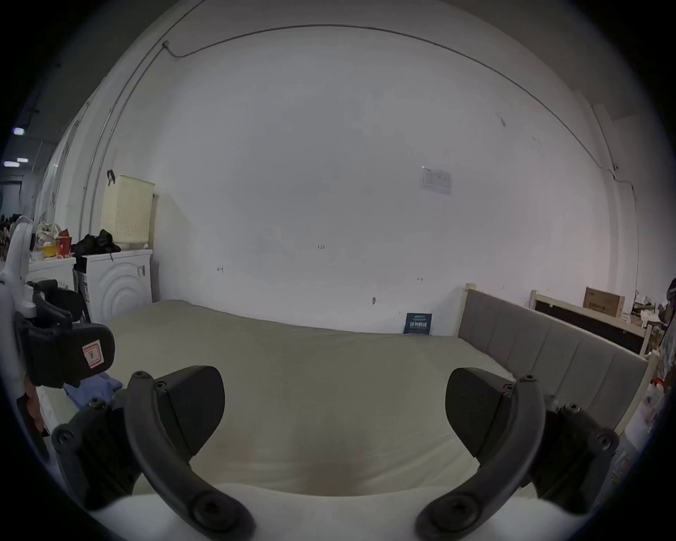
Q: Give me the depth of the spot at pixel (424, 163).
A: 42 in
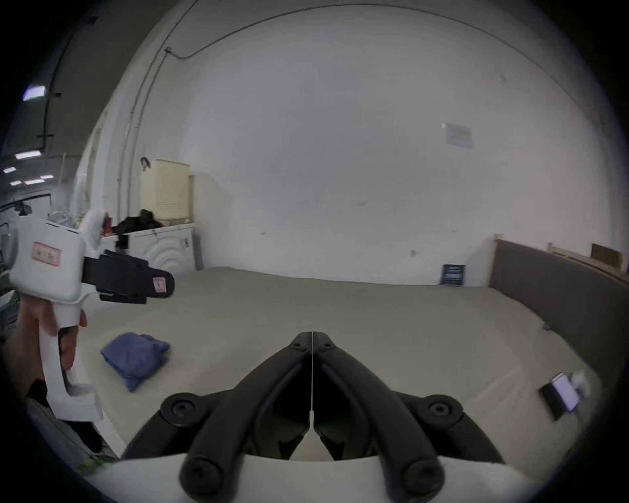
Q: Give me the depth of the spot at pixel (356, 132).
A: 38 in
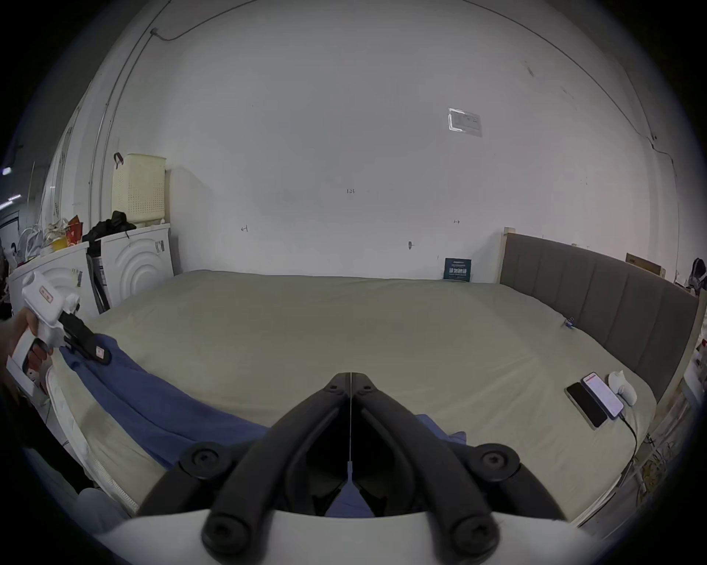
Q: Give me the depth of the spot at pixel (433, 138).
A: 37 in
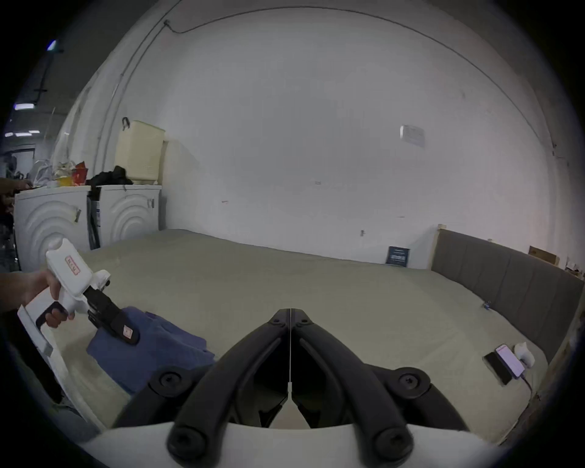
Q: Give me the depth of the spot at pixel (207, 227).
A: 49 in
